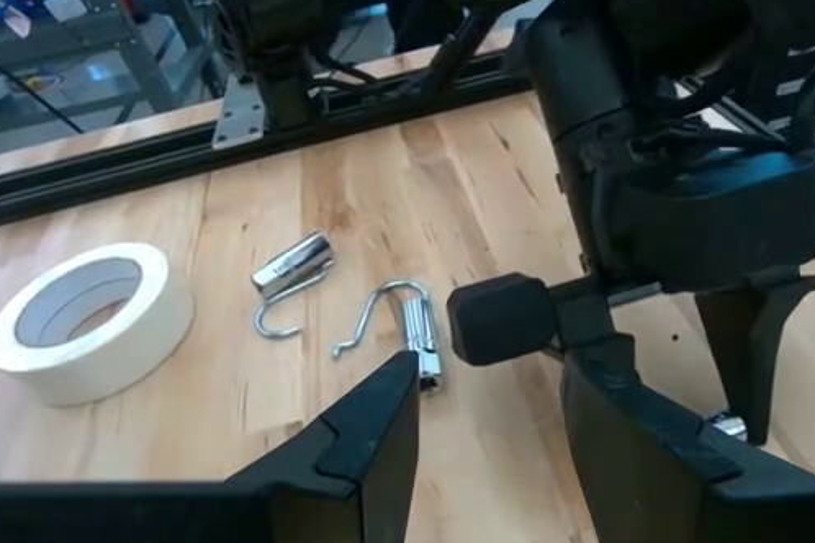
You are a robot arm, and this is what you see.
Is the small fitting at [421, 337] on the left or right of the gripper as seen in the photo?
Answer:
Left.
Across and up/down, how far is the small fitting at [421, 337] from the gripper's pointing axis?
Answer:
Left by 2.7 centimeters, down by 7.1 centimeters.
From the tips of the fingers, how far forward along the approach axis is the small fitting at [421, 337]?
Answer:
17.3 centimeters.
